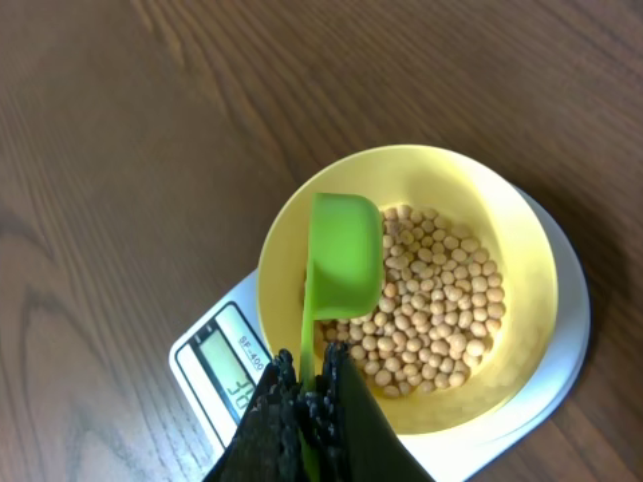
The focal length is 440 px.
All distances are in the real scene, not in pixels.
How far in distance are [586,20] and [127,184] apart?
1.099 feet

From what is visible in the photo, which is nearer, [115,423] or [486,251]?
[486,251]

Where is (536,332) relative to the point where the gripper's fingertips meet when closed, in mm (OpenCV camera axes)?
(85, 0, 70)

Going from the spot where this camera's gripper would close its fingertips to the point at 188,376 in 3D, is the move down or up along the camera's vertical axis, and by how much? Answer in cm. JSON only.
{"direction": "down", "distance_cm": 4.8}

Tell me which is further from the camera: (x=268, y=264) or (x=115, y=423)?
(x=115, y=423)

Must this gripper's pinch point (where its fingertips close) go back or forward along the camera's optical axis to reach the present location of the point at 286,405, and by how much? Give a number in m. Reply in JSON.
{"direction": "back", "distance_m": 0.018}

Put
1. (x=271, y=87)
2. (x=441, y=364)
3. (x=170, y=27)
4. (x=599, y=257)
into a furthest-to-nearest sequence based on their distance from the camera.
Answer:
(x=170, y=27) → (x=271, y=87) → (x=599, y=257) → (x=441, y=364)

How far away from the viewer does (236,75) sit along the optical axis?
33.6cm

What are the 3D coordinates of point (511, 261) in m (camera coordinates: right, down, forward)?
(0.082, 0.009, 0.192)

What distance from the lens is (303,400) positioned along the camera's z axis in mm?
80

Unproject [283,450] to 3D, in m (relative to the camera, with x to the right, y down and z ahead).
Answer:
(-0.006, 0.030, 0.063)

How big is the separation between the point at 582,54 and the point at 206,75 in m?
0.262

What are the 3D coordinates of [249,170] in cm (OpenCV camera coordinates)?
(-5.2, -5.0, 30.9)

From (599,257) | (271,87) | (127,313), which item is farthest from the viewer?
(271,87)

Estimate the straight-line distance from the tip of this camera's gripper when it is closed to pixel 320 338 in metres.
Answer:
0.115

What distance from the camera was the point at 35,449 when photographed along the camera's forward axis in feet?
0.962

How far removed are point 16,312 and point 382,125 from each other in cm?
31.5

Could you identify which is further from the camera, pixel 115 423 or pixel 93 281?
pixel 93 281

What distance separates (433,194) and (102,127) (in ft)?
0.963

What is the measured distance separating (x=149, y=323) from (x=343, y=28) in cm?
25.5

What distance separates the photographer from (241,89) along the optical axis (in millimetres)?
331

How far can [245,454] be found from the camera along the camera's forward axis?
0.203 feet

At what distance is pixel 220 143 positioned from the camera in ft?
1.057

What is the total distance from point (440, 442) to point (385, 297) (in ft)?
0.238

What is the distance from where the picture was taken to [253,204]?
300mm

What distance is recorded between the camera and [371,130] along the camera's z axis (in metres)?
0.292

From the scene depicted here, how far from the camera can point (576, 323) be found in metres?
0.196
